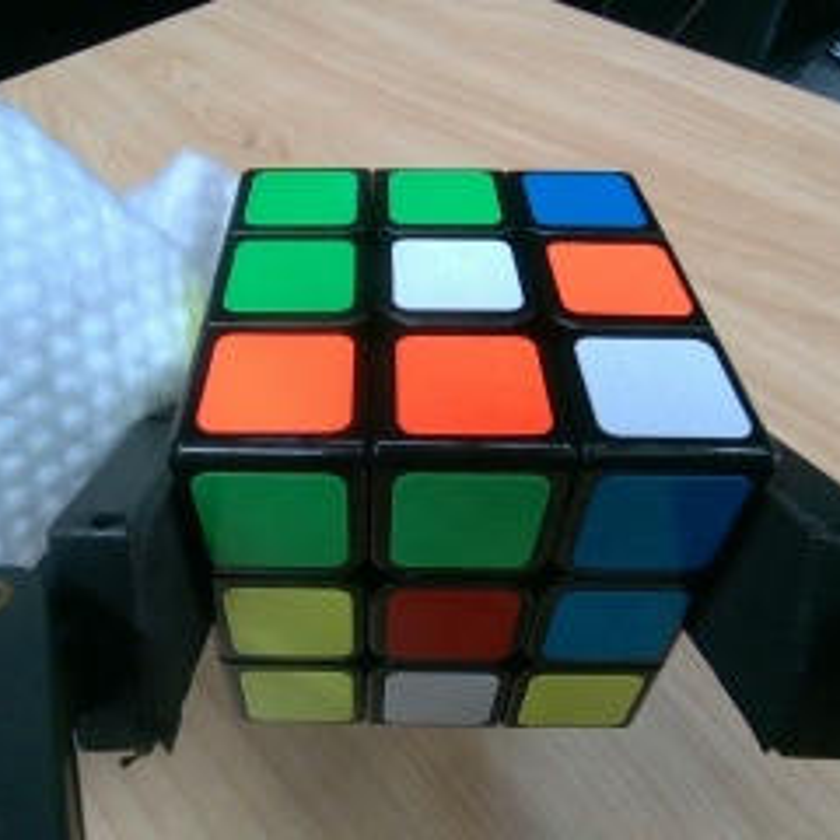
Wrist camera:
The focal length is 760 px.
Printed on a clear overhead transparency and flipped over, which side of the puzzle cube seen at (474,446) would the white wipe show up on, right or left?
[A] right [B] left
A
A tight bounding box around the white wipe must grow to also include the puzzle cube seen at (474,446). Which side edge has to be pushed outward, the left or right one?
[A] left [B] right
B
